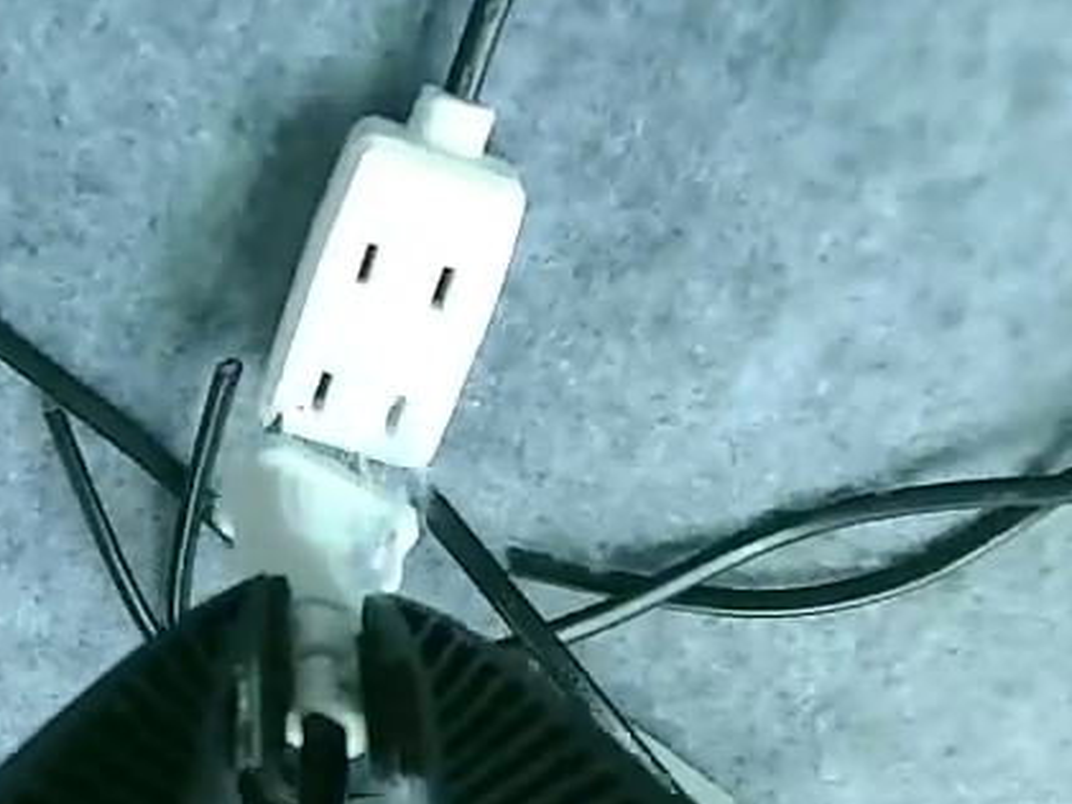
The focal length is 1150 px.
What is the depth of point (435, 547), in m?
0.22
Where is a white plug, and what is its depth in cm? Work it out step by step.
Position in the image: (412, 243)
Edges: (306, 243), (493, 305)
Span in pixels = sqrt((493 - 306)**2 + (305 - 243)**2) = 197 px
Real span ~ 2.9 cm
Distance from the camera = focal length * real span / span in pixels = 1150 * 2.9 / 197 = 16.9 cm
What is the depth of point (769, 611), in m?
0.22
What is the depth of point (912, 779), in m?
0.25
